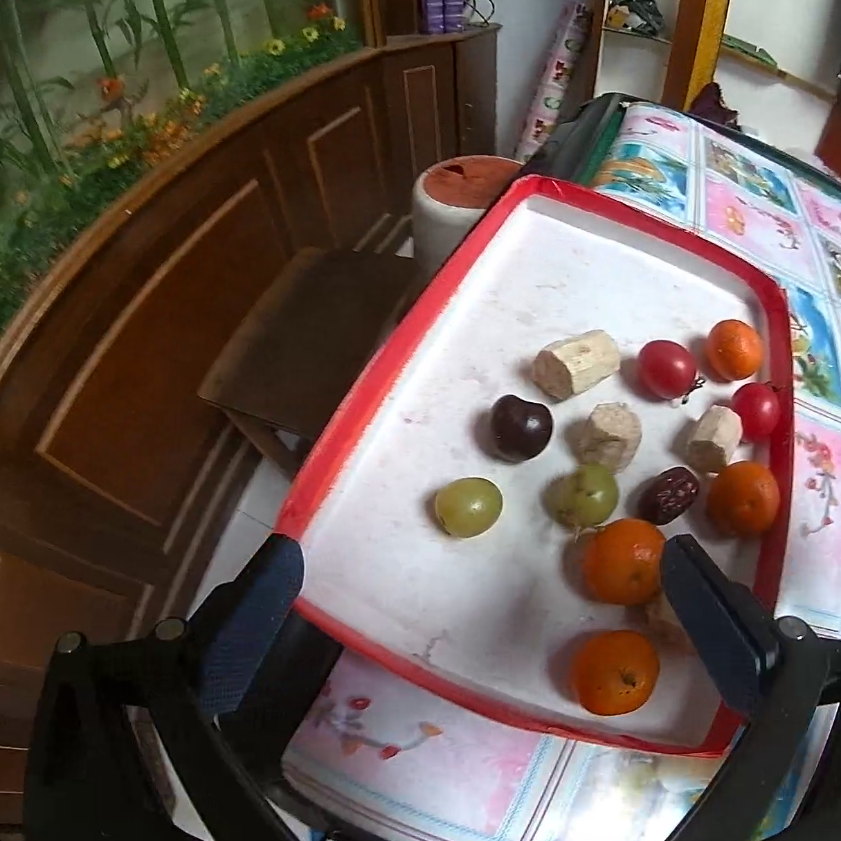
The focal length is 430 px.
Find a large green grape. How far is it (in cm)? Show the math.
Location: (469, 505)
Endpoints: (438, 521), (499, 491)
Apparent span = √((499 - 438)² + (521 - 491)²) = 68 px
Real span ≈ 2.7 cm
Depth = focal length · real span / apparent span = 430 · 2.7 / 68 = 17.1 cm
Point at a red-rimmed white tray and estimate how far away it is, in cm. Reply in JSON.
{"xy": [480, 621], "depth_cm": 15.9}
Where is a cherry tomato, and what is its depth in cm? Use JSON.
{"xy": [754, 402], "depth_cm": 19.2}
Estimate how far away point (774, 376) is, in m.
0.221
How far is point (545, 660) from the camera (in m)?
0.152
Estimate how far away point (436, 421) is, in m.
0.203
